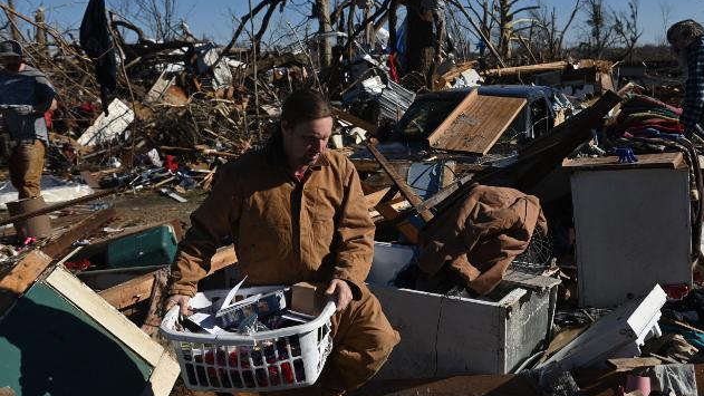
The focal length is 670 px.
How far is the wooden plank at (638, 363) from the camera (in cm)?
344.7
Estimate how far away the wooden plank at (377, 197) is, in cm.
527.7
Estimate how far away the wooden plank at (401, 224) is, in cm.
457.8
